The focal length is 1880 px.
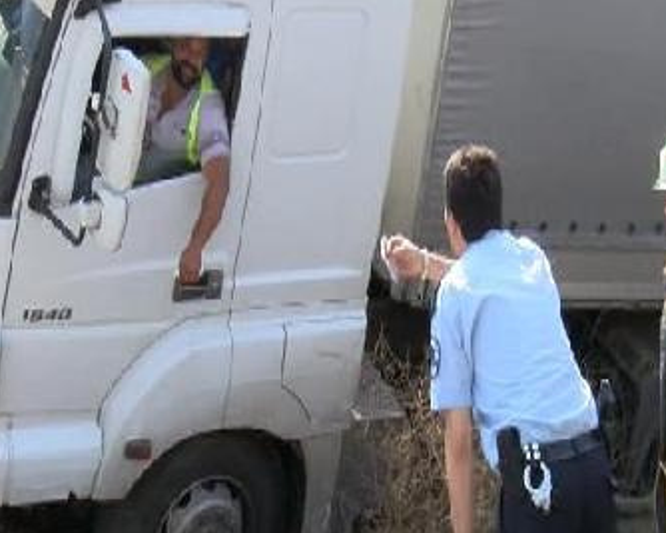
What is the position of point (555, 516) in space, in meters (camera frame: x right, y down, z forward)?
(0.53, 0.59, 4.46)

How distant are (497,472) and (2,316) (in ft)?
6.35

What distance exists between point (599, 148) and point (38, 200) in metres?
2.50

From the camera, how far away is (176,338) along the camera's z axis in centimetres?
610

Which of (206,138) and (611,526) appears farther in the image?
(206,138)

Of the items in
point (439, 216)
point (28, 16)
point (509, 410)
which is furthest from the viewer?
point (439, 216)

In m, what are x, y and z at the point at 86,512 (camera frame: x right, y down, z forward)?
(-0.84, 0.84, 6.48)

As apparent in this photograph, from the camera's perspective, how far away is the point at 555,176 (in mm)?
7283

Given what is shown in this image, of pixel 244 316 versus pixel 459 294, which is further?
pixel 244 316

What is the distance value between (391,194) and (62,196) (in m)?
1.72

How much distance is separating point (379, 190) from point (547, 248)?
4.34ft

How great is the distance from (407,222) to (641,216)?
1057mm

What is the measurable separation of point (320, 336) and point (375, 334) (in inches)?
37.8

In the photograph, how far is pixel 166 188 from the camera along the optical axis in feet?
19.4

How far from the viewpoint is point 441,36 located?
6.90m

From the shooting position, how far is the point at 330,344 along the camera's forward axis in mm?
6357

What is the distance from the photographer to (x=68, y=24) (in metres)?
5.65

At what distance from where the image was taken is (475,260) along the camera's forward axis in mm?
4562

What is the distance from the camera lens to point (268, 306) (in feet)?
20.5

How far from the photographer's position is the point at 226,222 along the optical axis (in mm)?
6069

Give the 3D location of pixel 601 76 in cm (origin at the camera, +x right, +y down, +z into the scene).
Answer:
(104, -73, 723)

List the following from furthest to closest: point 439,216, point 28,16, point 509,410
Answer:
point 439,216 → point 28,16 → point 509,410
